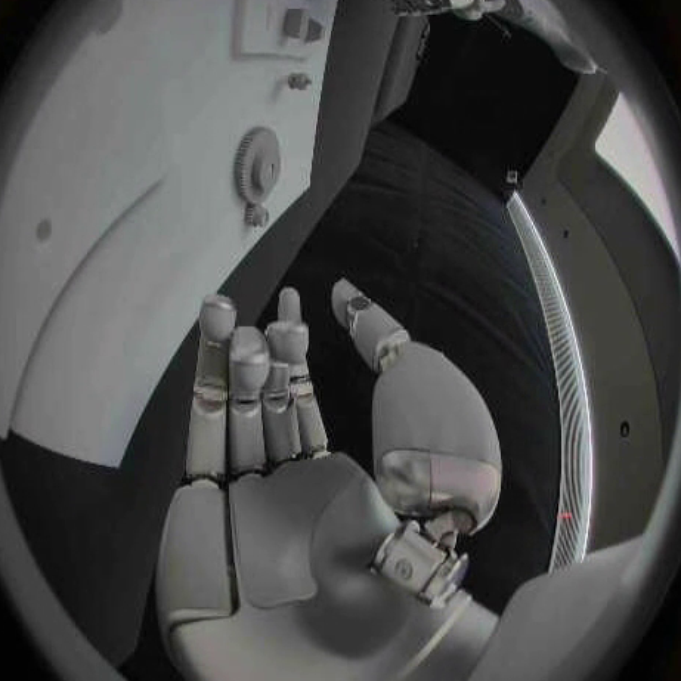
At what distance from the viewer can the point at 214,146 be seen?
0.324 ft

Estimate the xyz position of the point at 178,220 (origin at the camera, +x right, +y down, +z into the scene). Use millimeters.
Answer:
(-112, -67, 99)

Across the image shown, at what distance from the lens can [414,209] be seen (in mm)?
1162

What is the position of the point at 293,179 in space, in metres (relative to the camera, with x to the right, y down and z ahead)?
(-0.064, -0.180, 0.236)

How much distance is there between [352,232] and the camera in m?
0.98

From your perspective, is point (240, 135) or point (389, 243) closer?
point (240, 135)

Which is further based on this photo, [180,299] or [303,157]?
[303,157]

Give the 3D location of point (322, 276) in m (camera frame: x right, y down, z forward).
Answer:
(-0.078, -0.228, 0.867)

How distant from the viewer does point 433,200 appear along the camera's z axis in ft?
4.16

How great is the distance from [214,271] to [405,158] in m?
1.91

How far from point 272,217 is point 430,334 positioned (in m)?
0.82

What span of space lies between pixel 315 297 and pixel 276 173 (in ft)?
2.18

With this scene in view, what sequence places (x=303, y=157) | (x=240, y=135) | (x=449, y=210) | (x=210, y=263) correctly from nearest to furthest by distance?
(x=240, y=135)
(x=210, y=263)
(x=303, y=157)
(x=449, y=210)

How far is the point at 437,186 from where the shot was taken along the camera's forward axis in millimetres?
1374

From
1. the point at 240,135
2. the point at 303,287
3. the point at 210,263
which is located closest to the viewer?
the point at 240,135

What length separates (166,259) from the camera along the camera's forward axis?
0.10 metres

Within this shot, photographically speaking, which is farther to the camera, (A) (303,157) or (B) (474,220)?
(B) (474,220)

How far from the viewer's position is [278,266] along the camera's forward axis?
334mm

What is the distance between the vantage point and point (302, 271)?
861 mm

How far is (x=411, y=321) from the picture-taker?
0.87 m

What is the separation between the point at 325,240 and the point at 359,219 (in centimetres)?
24.5

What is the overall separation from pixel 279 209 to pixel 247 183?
103 millimetres

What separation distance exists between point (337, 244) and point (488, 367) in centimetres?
92.9
